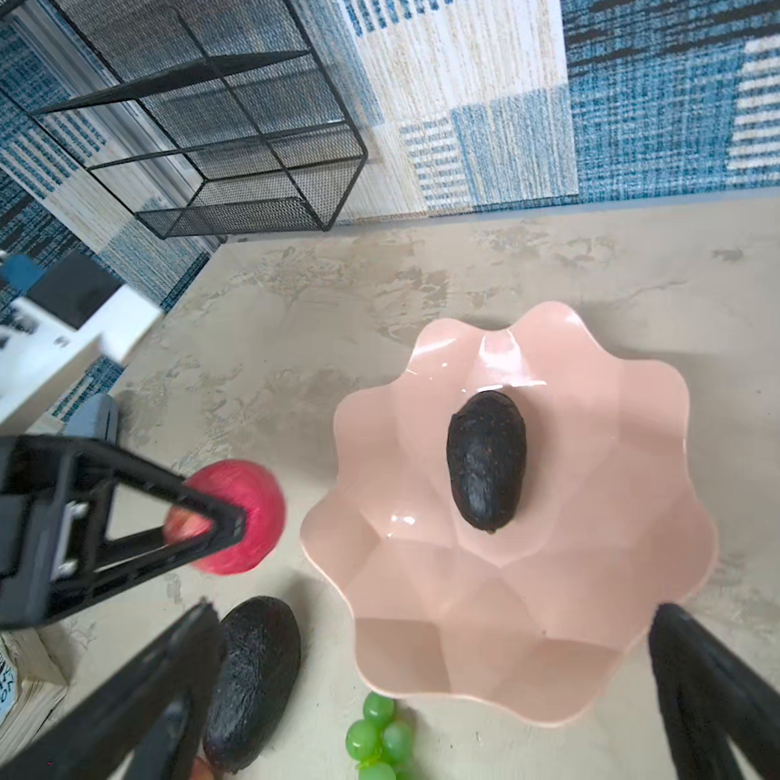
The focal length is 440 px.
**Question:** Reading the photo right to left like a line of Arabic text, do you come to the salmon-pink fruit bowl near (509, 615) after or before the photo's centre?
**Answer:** before

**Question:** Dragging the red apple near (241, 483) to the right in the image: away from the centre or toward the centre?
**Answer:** toward the centre

